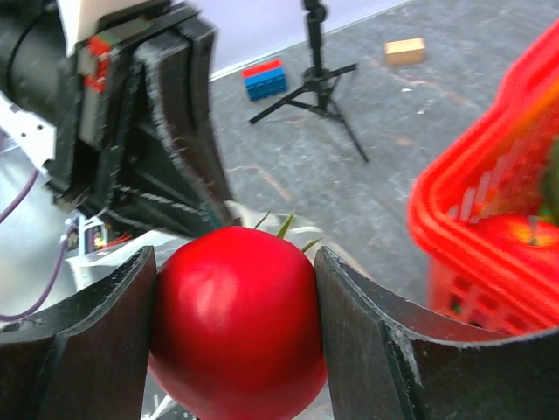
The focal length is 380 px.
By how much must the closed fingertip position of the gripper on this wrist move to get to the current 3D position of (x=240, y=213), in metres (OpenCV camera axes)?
(-0.005, -0.015, 0.059)

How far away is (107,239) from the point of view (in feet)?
1.643

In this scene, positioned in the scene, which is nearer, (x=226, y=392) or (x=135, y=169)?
(x=226, y=392)

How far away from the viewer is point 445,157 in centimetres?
19.9

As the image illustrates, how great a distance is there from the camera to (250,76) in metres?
0.584

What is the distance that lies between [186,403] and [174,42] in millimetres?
132

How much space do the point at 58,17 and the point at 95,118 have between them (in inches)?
2.11

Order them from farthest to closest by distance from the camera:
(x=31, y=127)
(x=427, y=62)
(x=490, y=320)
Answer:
(x=427, y=62) > (x=31, y=127) > (x=490, y=320)

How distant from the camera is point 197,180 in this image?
7.04 inches

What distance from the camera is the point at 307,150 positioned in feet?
1.739

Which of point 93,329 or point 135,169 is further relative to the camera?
point 135,169

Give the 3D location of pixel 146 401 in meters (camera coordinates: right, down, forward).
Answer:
(-0.142, 0.204, 0.387)

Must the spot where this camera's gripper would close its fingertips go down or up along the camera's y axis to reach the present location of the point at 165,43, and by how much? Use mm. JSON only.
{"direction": "up", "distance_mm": 81}

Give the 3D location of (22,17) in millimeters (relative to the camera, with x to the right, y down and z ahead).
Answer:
(-111, -83, 152)

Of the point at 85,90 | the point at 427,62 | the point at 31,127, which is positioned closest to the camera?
the point at 85,90

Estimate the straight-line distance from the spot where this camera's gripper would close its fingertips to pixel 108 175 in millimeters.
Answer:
81

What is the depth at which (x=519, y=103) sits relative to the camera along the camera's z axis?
0.214 m

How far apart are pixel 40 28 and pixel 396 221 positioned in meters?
0.394

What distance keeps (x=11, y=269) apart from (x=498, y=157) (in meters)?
0.591

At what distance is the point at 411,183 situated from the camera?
18.77 inches

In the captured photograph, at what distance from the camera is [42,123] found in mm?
368

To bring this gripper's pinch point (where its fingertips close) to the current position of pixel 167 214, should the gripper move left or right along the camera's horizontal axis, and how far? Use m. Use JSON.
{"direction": "left", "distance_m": 0.046}

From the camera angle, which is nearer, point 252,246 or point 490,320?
point 252,246

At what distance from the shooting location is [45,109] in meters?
0.162

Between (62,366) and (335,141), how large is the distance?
497 millimetres

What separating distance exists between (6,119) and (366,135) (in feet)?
1.413

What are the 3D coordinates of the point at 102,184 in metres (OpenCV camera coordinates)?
(-0.089, -0.013, 0.183)
